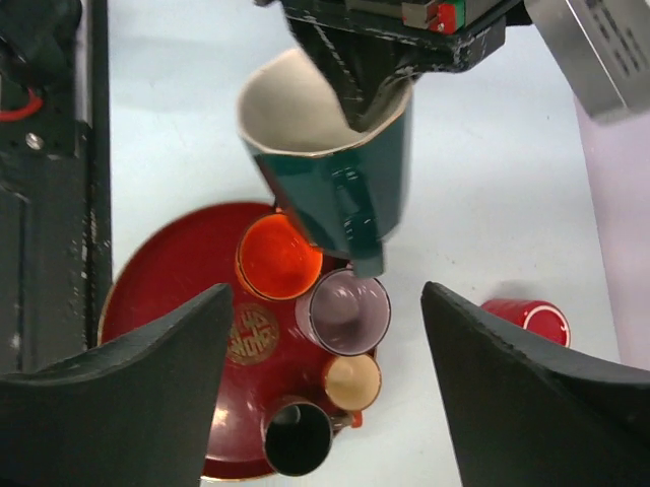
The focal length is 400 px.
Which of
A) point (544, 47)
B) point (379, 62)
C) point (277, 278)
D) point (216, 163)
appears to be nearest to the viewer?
point (379, 62)

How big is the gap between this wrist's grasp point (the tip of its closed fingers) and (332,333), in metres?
0.336

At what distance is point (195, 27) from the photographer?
50.2 centimetres

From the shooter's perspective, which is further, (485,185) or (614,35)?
(485,185)

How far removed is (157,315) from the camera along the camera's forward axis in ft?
1.431

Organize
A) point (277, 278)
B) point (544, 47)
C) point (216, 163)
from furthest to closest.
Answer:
point (544, 47)
point (216, 163)
point (277, 278)

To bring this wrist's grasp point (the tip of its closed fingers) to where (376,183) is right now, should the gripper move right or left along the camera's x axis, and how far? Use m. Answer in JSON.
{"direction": "right", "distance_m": 0.024}

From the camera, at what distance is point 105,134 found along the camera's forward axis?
45.7cm

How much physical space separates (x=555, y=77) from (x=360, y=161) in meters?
0.641

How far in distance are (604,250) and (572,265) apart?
69mm

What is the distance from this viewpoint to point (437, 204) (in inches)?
21.94

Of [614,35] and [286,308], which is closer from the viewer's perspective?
[614,35]

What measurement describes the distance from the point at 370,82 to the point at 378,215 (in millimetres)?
65

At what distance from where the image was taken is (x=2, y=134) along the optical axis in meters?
0.416

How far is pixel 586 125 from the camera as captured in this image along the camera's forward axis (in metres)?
0.637

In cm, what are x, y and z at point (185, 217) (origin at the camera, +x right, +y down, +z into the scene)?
(-16.2, -3.2, 44.6)

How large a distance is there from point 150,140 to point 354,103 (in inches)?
13.81

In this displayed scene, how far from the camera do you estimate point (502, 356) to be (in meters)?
0.081

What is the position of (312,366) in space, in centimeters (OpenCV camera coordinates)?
(-2.1, 14.4, 47.3)

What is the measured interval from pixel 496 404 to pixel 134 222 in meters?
0.450

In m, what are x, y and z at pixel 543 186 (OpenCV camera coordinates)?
(0.333, -0.094, 0.614)

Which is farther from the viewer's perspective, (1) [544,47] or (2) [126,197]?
(1) [544,47]

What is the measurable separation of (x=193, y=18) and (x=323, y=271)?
363 millimetres

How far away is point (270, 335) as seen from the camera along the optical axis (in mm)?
465

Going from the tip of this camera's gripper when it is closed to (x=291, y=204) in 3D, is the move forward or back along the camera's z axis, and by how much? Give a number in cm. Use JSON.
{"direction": "forward", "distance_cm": 6.1}

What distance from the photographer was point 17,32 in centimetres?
34.6

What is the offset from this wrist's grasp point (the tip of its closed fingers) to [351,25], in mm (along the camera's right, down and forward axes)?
(10, -101, 1)
